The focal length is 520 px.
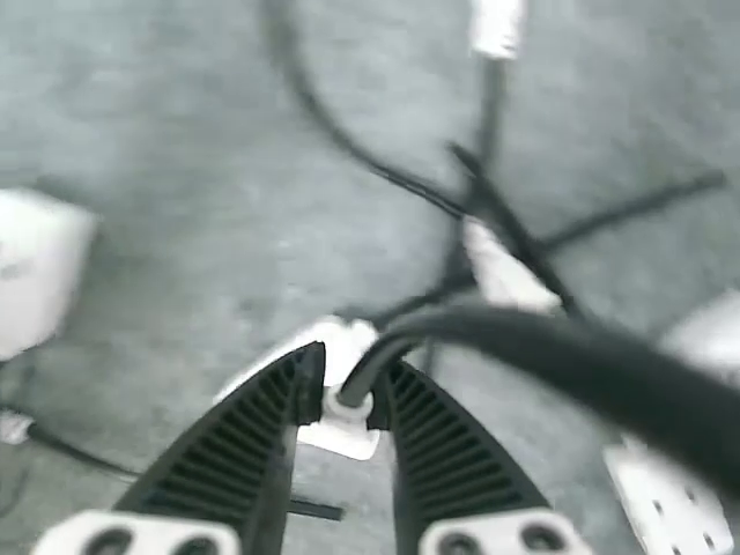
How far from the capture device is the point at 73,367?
0.663 feet

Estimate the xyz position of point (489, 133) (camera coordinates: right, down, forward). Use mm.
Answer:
(38, -50, 182)

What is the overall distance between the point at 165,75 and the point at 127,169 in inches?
1.39

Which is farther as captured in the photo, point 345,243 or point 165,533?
point 345,243

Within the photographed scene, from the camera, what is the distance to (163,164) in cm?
18.5

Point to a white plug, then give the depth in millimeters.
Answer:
(343,407), 119 millimeters

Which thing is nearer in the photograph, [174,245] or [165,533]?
[165,533]

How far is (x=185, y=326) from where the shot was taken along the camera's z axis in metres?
0.20

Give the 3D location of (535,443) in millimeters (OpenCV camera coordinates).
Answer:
(61, 66, 207)

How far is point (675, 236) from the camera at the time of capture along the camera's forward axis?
0.19 metres

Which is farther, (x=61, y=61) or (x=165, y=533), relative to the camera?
(x=61, y=61)

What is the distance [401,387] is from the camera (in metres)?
0.12

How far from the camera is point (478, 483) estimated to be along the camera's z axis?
87 millimetres

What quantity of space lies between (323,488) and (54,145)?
16.3 cm

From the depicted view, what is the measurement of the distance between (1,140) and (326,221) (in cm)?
11.8

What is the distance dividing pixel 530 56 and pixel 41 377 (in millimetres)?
217

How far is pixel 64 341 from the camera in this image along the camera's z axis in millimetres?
200

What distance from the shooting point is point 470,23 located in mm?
175
